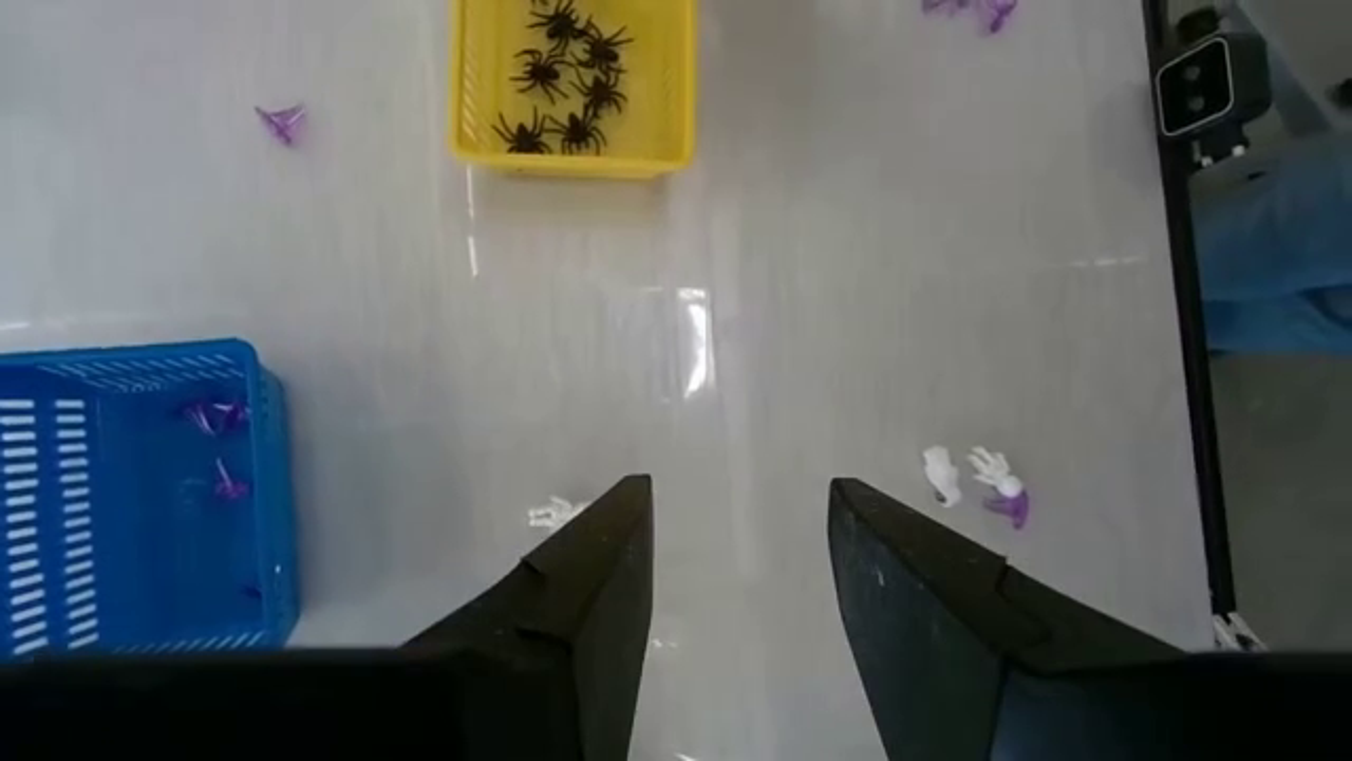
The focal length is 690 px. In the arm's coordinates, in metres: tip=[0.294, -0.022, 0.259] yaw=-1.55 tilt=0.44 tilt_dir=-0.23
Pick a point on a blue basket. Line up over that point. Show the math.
Blue basket: pixel (148, 561)
Going straight down, the gripper lands at: (646, 459)
Error right in the image ≈ -0.247 m
Error up in the image ≈ -0.050 m
Image right, in the arm's axes = (cos(yaw), sin(yaw)) = (cos(-1.55), sin(-1.55)) = (0.021, -1.000)
Image up, in the arm's axes = (-sin(yaw), cos(yaw)) = (1.000, 0.021)
Move = error right · image right + error up · image up = -0.247 · (0.021, -1.000) + (-0.050) · (1.000, 0.021) = (-0.055, 0.246) m
New position = tip + move = (0.294, -0.022) + (-0.055, 0.246) = (0.239, 0.224) m
Distance to move = √((-0.055)² + 0.246²) = 0.252 m
Already lined up (within 0.02 m)? 0.252 ≥ 0.02, so no
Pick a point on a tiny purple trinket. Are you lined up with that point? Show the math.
Tiny purple trinket: pixel (284, 119)
Going straight down, the gripper lands at: (646, 459)
Error right in the image ≈ -0.190 m
Error up in the image ≈ 0.176 m
Image right, in the arm's axes = (cos(yaw), sin(yaw)) = (cos(-1.55), sin(-1.55)) = (0.021, -1.000)
Image up, in the arm's axes = (-sin(yaw), cos(yaw)) = (1.000, 0.021)
Move = error right · image right + error up · image up = -0.190 · (0.021, -1.000) + 0.176 · (1.000, 0.021) = (0.172, 0.194) m
New position = tip + move = (0.294, -0.022) + (0.172, 0.194) = (0.466, 0.172) m
Distance to move = √(0.172² + 0.194²) = 0.259 m
Lined up (within 0.02 m)? 0.259 ≥ 0.02, so no
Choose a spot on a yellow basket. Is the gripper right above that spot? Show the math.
Yellow basket: pixel (649, 134)
Going straight down, the gripper lands at: (646, 459)
Error right in the image ≈ 0.001 m
Error up in the image ≈ 0.175 m
Image right, in the arm's axes = (cos(yaw), sin(yaw)) = (cos(-1.55), sin(-1.55)) = (0.021, -1.000)
Image up, in the arm's axes = (-sin(yaw), cos(yaw)) = (1.000, 0.021)
Move = error right · image right + error up · image up = 0.001 · (0.021, -1.000) + 0.175 · (1.000, 0.021) = (0.175, 0.003) m
New position = tip + move = (0.294, -0.022) + (0.175, 0.003) = (0.469, -0.019) m
Distance to move = √(0.175² + 0.003²) = 0.175 m
Lined up (within 0.02 m)? 0.175 ≥ 0.02, so no
